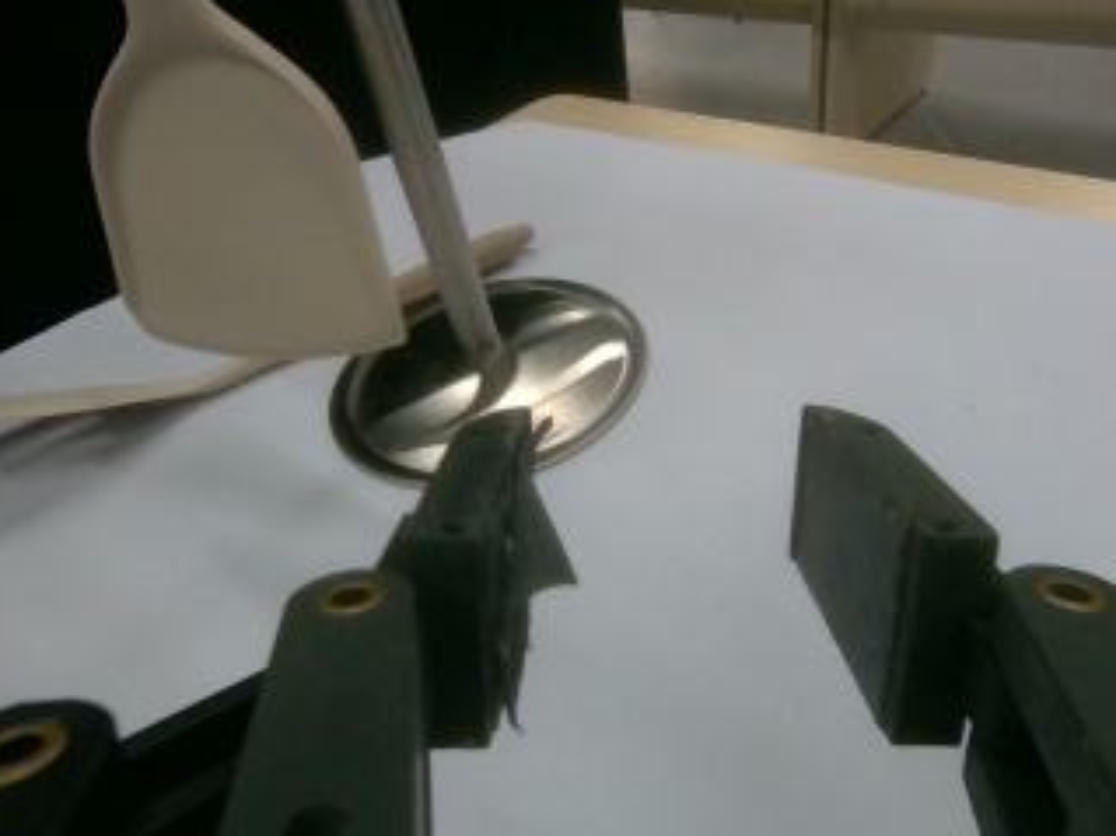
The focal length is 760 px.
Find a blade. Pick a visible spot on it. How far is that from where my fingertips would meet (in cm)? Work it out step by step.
Where the fingertips would meet: at (656, 474), depth ≈ 11.2 cm
Blade: at (236, 190), depth ≈ 24.4 cm
Forward = object depth - fingertip depth = 24.4 - 11.2 = 13.2 cm
Right of the fingertips ≈ -12.5 cm
Down from the fingertips ≈ -8.2 cm
Straight-line distance = √(forward² + right² + down²) = √(13.2² + (-12.5)² + (-8.2)²) = 19.9 cm
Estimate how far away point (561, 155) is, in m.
0.50
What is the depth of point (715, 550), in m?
0.26
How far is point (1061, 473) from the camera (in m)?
0.26
